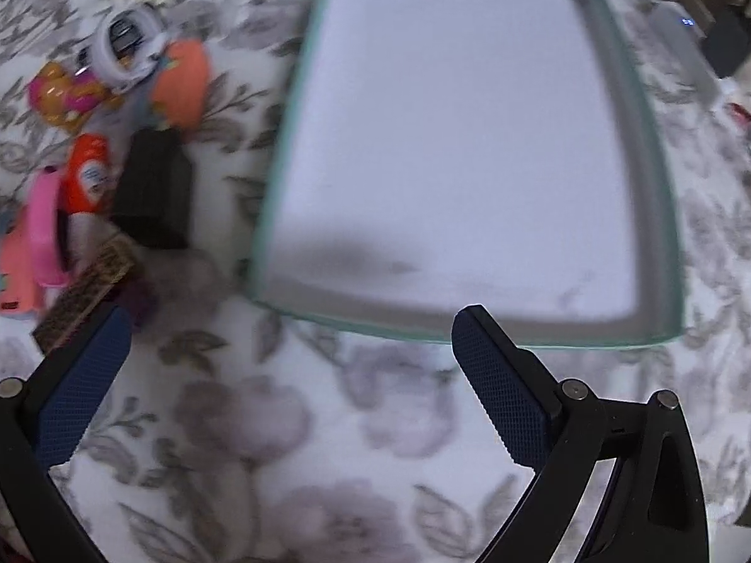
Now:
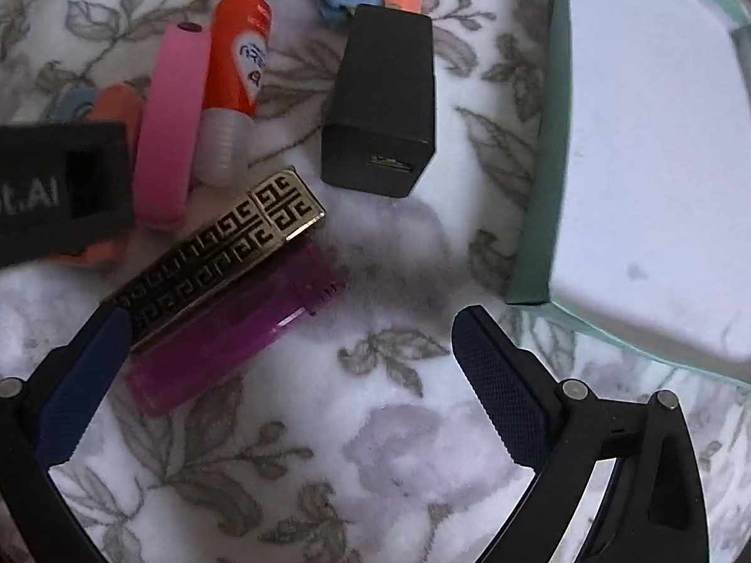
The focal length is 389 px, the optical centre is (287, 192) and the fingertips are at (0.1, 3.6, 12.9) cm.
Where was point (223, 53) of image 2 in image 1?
[74, 178]
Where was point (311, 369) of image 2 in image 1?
[147, 362]
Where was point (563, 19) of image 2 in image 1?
[297, 83]
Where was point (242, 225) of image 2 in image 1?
[92, 278]
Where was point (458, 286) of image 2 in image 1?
[226, 298]
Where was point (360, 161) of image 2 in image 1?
[142, 232]
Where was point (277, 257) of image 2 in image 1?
[114, 294]
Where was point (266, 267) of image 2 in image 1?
[111, 300]
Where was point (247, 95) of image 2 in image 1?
[90, 201]
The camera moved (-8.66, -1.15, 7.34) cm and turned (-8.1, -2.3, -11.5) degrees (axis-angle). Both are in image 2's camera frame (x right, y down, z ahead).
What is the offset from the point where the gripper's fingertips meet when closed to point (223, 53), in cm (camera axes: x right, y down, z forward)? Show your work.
Match in image 1: (74, 178)
Lens distortion: too large to triangulate
Depth by eye ≈ 12.9 cm
Right of the camera ≈ -2.3 cm
Down from the camera ≈ -4.9 cm
From the fingertips = (right, down, depth) - fingertips = (-2.3, -4.9, 12.9) - (0.1, 3.6, 12.9) = (-2.4, -8.5, 0.0) cm
If I closed now, would that point be between the fingertips? no
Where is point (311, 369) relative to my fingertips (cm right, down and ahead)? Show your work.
Match in image 1: (147, 362)
Lens distortion: too large to triangulate
Depth by eye ≈ 11.6 cm
Right of the camera ≈ 0.8 cm
Down from the camera ≈ 5.7 cm
From the fingertips = (right, down, depth) - fingertips = (0.8, 5.7, 11.6) - (0.1, 3.6, 12.9) = (0.7, 2.1, -1.3) cm
If I closed now, would that point be between the fingertips? maybe
